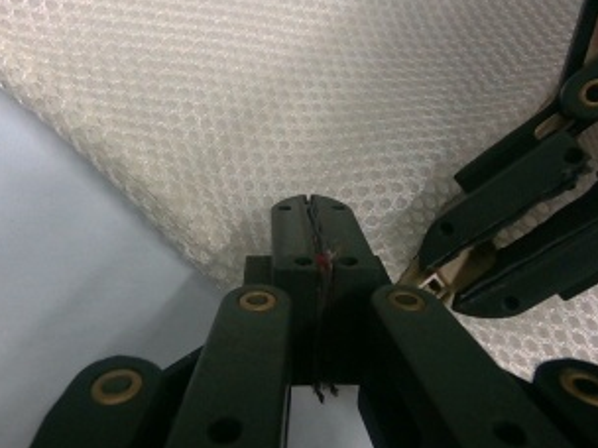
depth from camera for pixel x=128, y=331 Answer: Approx. 0.10 meters
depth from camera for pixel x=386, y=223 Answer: Approx. 0.11 meters
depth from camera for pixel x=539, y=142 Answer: Approx. 0.10 meters
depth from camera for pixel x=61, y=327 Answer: Approx. 0.10 meters
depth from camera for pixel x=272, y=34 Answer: Approx. 0.13 meters
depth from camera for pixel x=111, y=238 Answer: Approx. 0.10 meters
